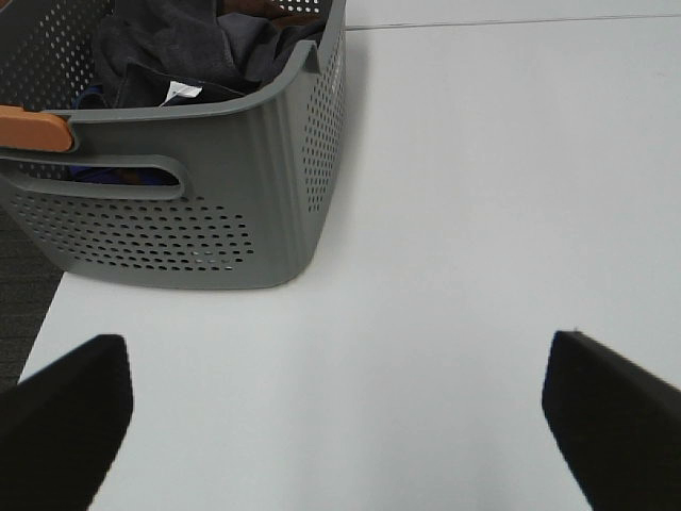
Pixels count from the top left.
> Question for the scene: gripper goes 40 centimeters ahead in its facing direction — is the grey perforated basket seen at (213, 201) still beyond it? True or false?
False
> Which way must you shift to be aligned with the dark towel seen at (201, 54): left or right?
Left
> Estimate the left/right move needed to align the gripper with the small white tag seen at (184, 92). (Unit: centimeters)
Left 11.5 centimeters
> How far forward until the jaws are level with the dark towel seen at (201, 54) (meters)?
Around 0.364 meters
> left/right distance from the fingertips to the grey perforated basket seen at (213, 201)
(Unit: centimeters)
Left 7.8 centimeters
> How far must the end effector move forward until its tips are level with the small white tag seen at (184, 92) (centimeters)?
Around 32.4 centimeters
